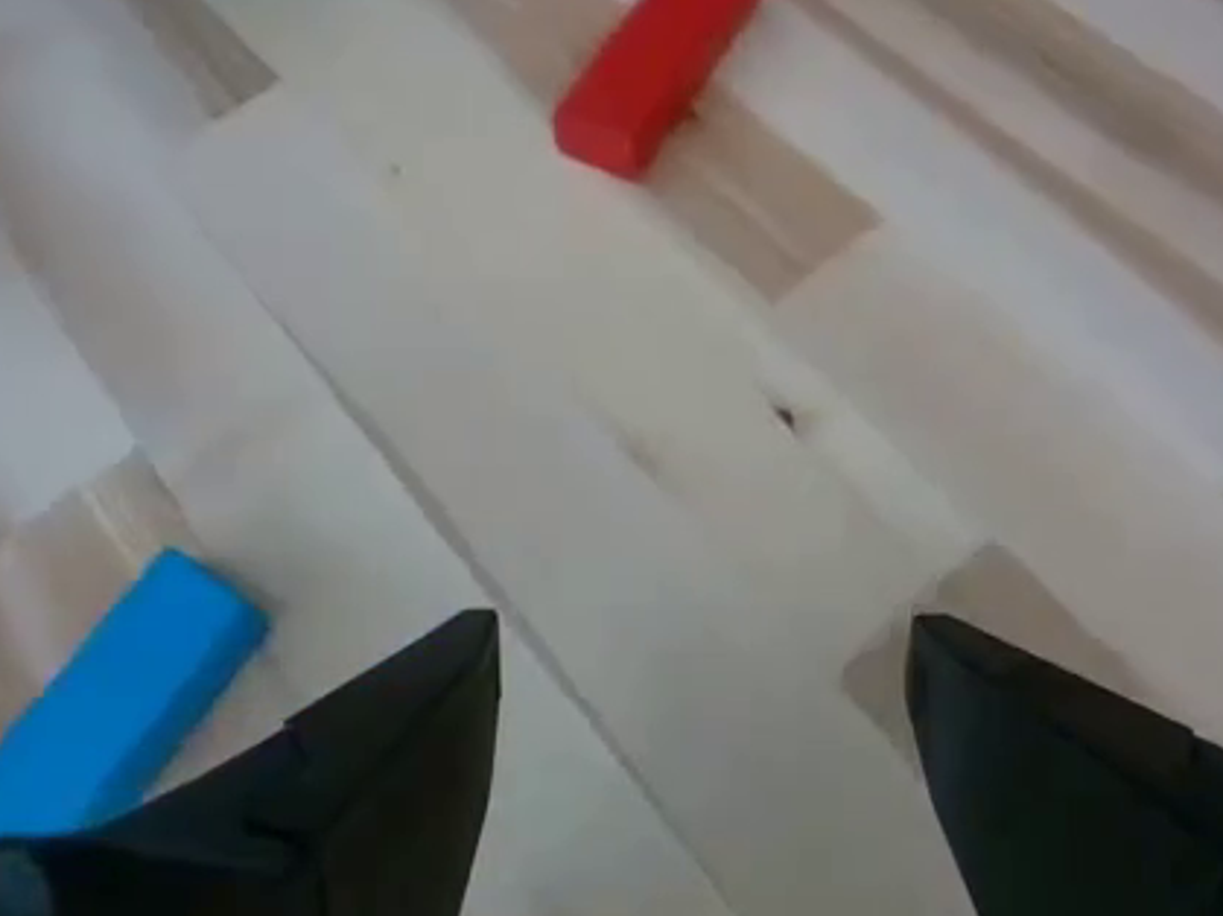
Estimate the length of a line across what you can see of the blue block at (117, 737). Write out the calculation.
Actual size ~ 2.8 cm
Endpoints: (50, 683), (158, 771)
Size in the image = sqrt((158 - 50)**2 + (771 - 683)**2) = 139 px
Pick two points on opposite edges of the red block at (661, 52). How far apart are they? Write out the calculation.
Actual size ~ 2.6 cm
Endpoints: (622, 24), (703, 82)
Size in the image = sqrt((703 - 622)**2 + (82 - 24)**2) = 100 px
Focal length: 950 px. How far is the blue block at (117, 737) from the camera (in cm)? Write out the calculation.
Depth = focal length * actual size / size in the image = 950 * 2.8 / 139 = 19.1 cm
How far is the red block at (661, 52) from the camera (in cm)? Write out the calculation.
Depth = focal length * actual size / size in the image = 950 * 2.6 / 100 = 24.7 cm
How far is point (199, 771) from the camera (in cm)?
19.5
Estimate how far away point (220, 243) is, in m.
0.250
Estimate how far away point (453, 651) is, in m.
0.089
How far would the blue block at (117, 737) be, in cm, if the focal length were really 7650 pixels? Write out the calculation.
Depth = focal length * actual size / size in the image = 7650 * 2.8 / 139 = 154.1 cm
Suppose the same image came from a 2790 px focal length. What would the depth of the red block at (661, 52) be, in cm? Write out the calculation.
Depth = focal length * actual size / size in the image = 2790 * 2.6 / 100 = 72.5 cm
